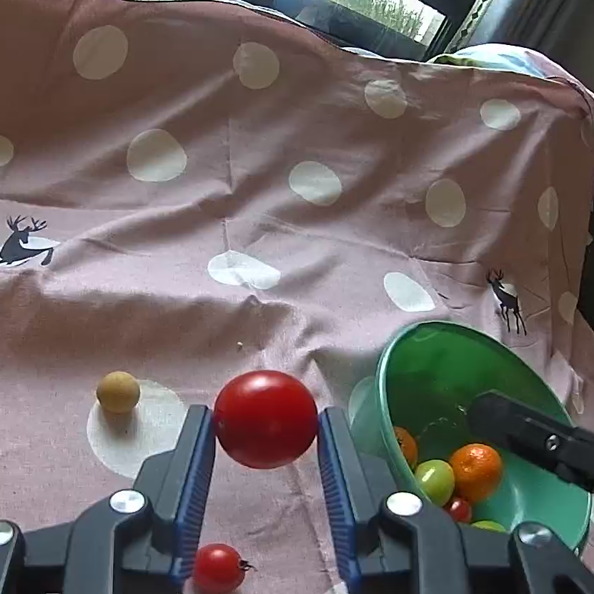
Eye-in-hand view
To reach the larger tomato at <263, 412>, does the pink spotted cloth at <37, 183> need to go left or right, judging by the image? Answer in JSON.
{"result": "right"}
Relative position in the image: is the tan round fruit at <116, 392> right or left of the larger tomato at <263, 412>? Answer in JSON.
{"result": "left"}
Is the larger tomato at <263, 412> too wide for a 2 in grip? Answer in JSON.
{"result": false}
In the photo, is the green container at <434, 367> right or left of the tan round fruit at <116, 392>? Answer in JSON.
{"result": "right"}
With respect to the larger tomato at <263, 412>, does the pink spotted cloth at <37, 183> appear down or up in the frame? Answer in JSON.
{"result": "up"}
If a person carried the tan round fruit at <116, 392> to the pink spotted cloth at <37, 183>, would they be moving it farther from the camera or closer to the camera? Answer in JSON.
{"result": "farther"}
